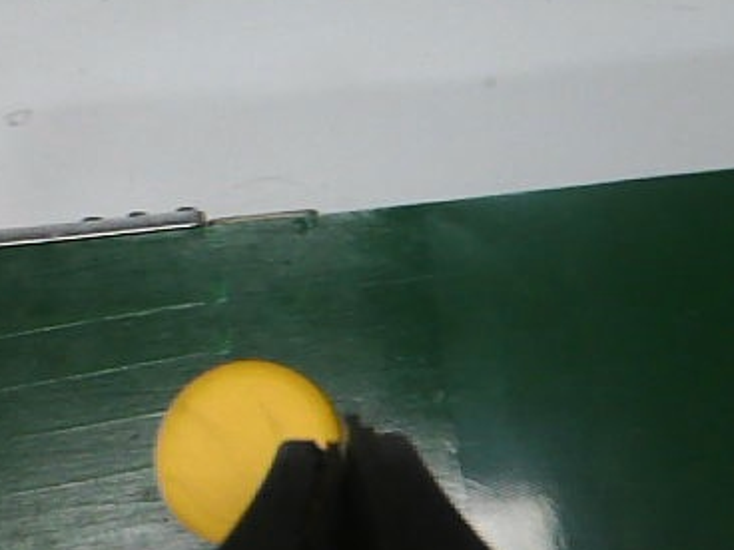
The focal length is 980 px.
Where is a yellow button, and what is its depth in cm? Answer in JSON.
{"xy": [224, 427], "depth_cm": 19.5}
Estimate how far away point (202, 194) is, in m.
0.367
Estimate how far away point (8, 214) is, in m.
0.364
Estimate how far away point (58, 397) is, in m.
0.276
